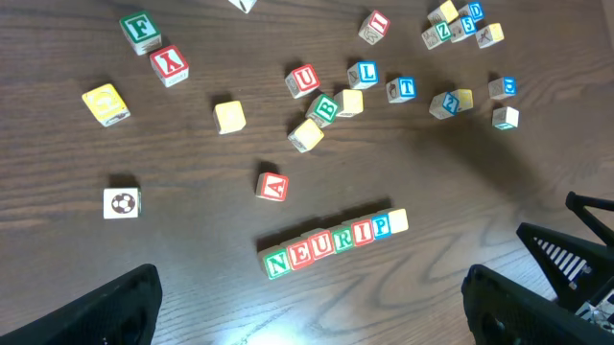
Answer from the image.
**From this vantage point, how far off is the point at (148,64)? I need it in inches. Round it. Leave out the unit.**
14

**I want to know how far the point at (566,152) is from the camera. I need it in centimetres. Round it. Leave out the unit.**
65

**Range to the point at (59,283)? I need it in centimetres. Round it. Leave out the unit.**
32

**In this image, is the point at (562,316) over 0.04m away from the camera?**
Yep.

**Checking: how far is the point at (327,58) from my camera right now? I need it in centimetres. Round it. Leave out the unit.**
45

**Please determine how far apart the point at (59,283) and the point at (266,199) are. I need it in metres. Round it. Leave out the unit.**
0.23

